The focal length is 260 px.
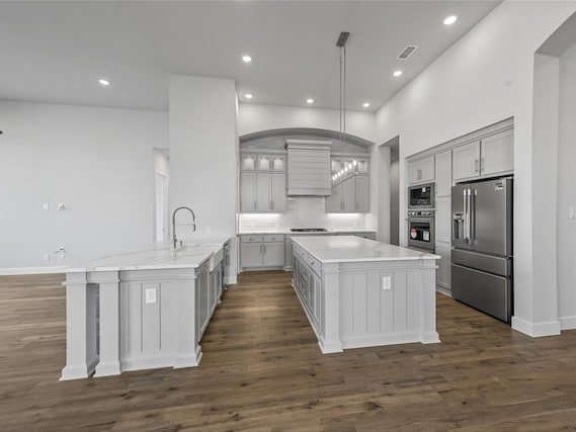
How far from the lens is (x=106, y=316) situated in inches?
80.4

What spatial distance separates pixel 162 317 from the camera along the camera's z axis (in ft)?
6.95

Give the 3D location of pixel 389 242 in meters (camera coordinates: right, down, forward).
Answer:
(2.42, 0.62, 5.98)

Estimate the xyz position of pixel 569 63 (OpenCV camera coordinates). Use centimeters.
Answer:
(291, -158, 250)

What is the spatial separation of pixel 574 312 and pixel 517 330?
0.68 m

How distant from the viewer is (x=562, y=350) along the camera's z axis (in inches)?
85.4

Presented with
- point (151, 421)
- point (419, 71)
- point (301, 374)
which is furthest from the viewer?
point (419, 71)

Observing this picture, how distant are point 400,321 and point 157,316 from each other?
2.15m

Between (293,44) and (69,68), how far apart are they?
3561 millimetres

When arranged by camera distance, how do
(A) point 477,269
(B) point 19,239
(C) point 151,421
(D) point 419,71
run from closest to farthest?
(C) point 151,421 → (A) point 477,269 → (D) point 419,71 → (B) point 19,239

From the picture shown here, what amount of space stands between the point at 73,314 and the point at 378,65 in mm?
4799

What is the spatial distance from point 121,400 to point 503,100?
14.4 ft

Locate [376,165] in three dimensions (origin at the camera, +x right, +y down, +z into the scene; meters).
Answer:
(2.09, -1.20, 5.93)

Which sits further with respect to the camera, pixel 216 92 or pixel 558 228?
pixel 216 92

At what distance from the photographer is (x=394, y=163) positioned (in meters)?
6.12

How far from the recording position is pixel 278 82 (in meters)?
4.57

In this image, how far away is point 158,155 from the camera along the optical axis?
6219mm

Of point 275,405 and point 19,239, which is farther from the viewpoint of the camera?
point 19,239

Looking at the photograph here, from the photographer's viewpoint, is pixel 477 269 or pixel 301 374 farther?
pixel 477 269

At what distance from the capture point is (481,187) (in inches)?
115

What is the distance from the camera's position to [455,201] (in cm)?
334

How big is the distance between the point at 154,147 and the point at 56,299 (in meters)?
3.42

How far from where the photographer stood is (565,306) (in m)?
2.56
